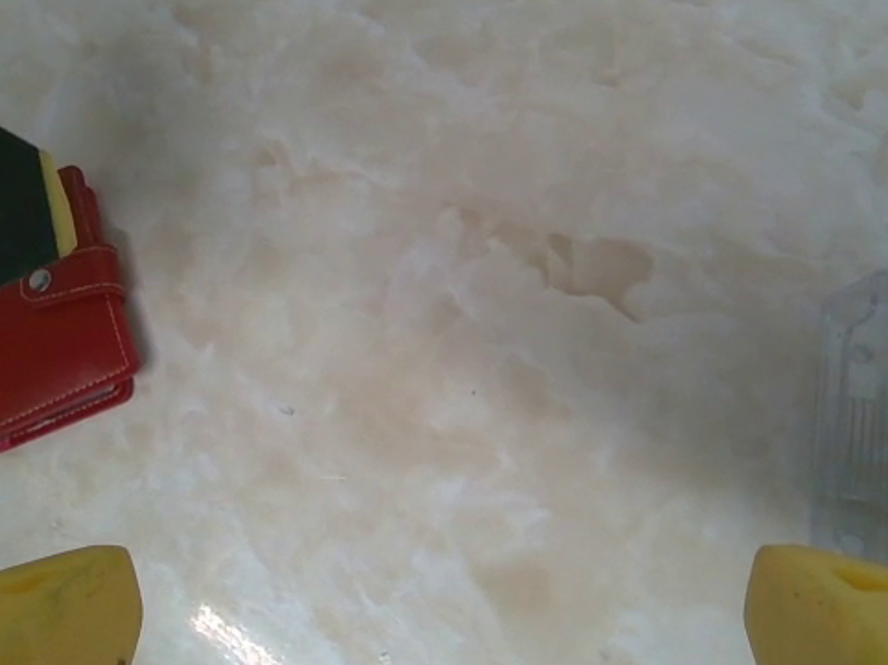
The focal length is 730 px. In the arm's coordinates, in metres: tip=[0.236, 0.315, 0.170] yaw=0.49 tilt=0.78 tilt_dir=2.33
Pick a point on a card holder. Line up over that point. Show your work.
Card holder: pixel (43, 365)
Spot straight below the gripper: (561, 548)
Error right in the image ≈ -0.203 m
Error up in the image ≈ 0.070 m
Image right, in the arm's axes = (cos(yaw), sin(yaw)) = (cos(0.49), sin(0.49)) = (0.882, 0.471)
Image up, in the arm's axes = (-sin(yaw), cos(yaw)) = (-0.471, 0.882)
Move = error right * image right + error up * image up = -0.203 * (0.882, 0.471) + 0.070 * (-0.471, 0.882) = (-0.212, -0.034) m
Goal = tip + move = (0.236, 0.315) + (-0.212, -0.034) = (0.024, 0.281) m
Distance to move = sqrt((-0.212)^2 + (-0.034)^2) = 0.215 m
Lined up already (within 0.02 m)? 0.215 >= 0.02, so no
